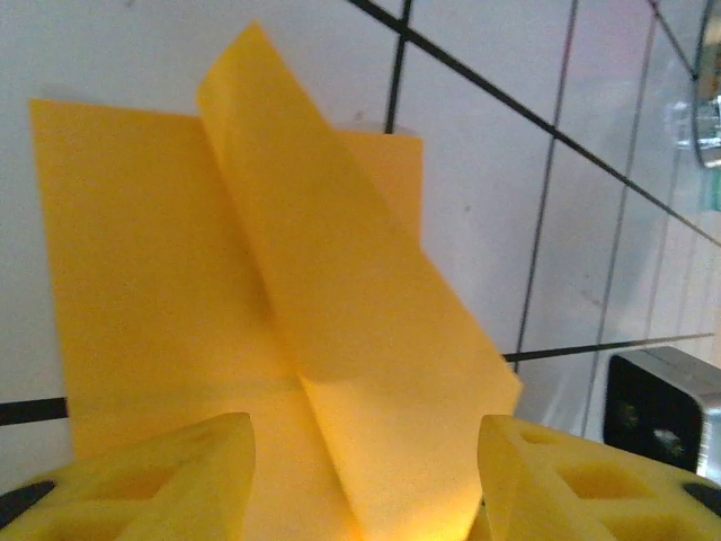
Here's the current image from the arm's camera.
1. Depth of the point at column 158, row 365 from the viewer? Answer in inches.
3.6
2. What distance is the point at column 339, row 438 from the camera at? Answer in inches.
4.7
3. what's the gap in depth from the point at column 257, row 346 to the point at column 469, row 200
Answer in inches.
2.0
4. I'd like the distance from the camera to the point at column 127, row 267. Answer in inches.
3.4
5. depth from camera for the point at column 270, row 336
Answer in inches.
4.3
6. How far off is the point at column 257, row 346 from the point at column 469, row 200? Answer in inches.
3.6
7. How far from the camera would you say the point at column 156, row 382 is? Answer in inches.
3.6
